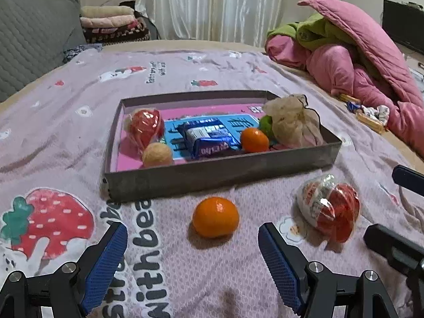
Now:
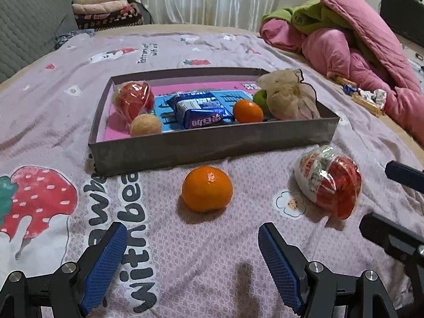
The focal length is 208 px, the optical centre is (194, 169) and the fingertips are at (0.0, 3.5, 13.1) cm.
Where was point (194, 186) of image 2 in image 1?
[204, 216]
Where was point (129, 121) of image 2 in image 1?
[141, 148]
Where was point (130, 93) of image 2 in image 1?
[142, 121]
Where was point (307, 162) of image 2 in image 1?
[308, 190]
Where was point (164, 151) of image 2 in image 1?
[175, 180]
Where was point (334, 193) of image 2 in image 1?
[333, 220]
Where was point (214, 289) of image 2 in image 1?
[222, 308]
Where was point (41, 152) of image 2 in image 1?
[55, 173]
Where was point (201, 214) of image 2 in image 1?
[210, 240]
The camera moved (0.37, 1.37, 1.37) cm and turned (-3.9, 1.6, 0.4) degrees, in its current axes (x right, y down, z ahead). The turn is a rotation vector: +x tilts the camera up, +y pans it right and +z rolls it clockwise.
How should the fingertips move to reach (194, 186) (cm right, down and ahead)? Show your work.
Match in image 1: (204, 216)
Lens distortion: too large to triangulate
Estimated depth ≈ 15.3 cm
Right of the camera = (x - centre x) × depth / focal length = (194 - 194) × 15.3 / 208 = 0.0 cm
Down from the camera = (y - centre y) × depth / focal length = (186 - 169) × 15.3 / 208 = 1.3 cm
Offset = (right, down, depth) - fingertips = (0.0, 1.3, 15.3) - (0.0, 3.5, 13.1) = (0.0, -2.2, 2.2) cm
Would closing now pinch that exact spot? no
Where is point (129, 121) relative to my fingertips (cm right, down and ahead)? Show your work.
Match in image 1: (141, 148)
Lens distortion: too large to triangulate
Estimated depth ≈ 22.5 cm
Right of the camera ≈ -7.4 cm
Down from the camera ≈ -5.5 cm
Offset = (right, down, depth) - fingertips = (-7.4, -5.5, 22.5) - (0.0, 3.5, 13.1) = (-7.4, -9.0, 9.4) cm
Would closing now pinch that exact spot? no
